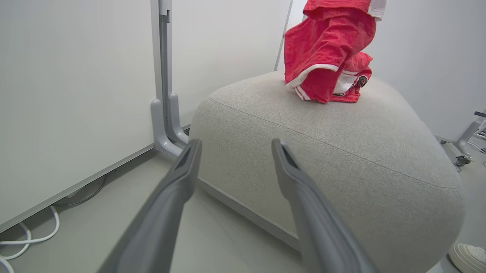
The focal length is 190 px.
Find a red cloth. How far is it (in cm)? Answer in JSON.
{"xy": [326, 41], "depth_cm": 35.6}
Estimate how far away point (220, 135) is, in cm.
40.9
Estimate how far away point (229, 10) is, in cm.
74.7
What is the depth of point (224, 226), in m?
0.514
